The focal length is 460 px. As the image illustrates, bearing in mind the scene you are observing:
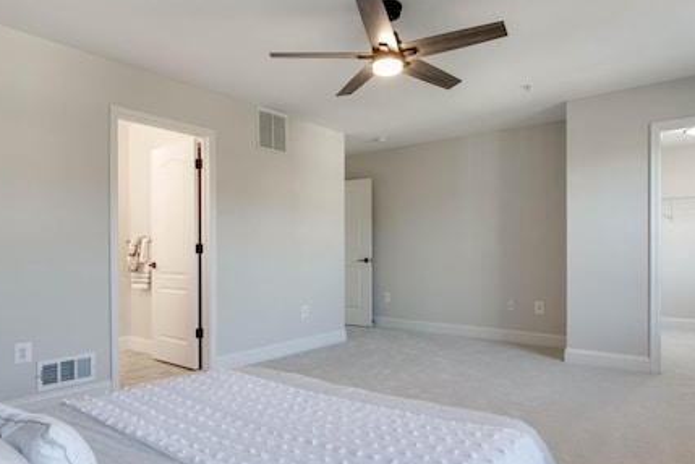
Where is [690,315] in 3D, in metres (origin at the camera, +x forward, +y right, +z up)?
(5.93, 4.57, -1.12)

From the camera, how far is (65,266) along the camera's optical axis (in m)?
3.26

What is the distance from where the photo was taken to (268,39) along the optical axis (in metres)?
3.18

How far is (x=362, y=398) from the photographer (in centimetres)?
169

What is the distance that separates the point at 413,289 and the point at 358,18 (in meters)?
4.11

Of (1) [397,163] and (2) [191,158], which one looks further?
(1) [397,163]

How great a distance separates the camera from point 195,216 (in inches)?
169

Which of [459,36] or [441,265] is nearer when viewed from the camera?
[459,36]

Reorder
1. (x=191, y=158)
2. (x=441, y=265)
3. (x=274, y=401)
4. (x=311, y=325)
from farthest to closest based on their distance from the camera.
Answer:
1. (x=441, y=265)
2. (x=311, y=325)
3. (x=191, y=158)
4. (x=274, y=401)

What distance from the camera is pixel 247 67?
3.65 m

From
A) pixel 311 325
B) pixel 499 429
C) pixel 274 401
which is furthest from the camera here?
pixel 311 325

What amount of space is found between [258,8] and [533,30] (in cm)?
173

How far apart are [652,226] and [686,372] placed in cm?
133

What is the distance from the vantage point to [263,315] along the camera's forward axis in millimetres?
4605

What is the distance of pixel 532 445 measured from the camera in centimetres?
130

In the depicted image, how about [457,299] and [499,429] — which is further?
[457,299]

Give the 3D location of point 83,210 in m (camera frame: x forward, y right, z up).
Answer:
(3.36, -1.86, 0.15)

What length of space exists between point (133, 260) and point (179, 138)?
151 centimetres

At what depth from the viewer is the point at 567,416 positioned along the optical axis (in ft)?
9.57

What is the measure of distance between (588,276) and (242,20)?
362 cm

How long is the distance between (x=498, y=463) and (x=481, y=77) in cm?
332

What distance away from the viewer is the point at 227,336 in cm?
424

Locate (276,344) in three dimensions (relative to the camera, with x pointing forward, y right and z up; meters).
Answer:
(4.70, -0.72, -1.16)
